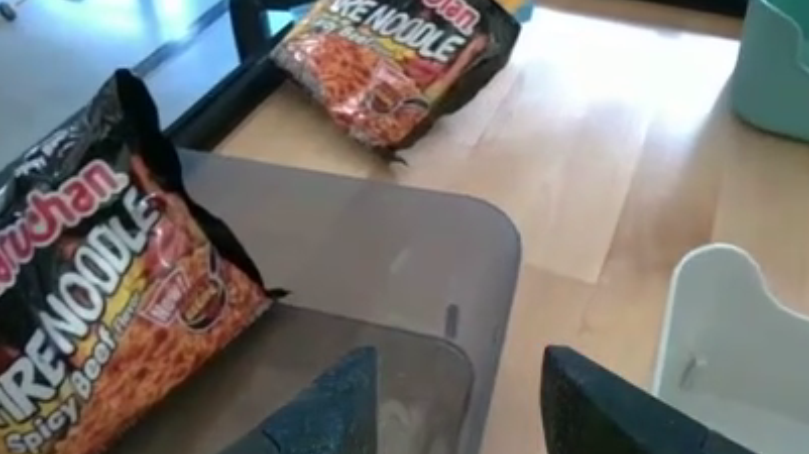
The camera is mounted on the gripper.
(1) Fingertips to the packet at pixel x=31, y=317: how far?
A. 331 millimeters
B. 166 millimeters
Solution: B. 166 millimeters
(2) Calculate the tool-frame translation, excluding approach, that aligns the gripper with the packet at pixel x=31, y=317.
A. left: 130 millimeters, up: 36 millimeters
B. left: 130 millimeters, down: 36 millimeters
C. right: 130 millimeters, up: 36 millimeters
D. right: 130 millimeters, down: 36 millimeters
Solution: B. left: 130 millimeters, down: 36 millimeters
